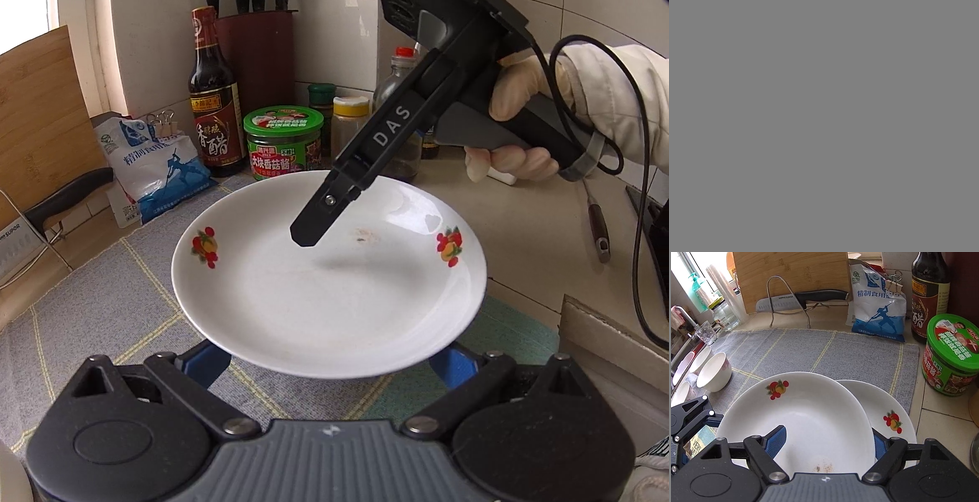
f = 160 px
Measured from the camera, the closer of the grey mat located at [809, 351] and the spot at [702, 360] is the grey mat located at [809, 351].
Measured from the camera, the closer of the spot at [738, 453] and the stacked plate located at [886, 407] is the spot at [738, 453].
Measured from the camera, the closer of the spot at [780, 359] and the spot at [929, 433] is the spot at [929, 433].
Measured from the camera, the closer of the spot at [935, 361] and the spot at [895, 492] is the spot at [895, 492].
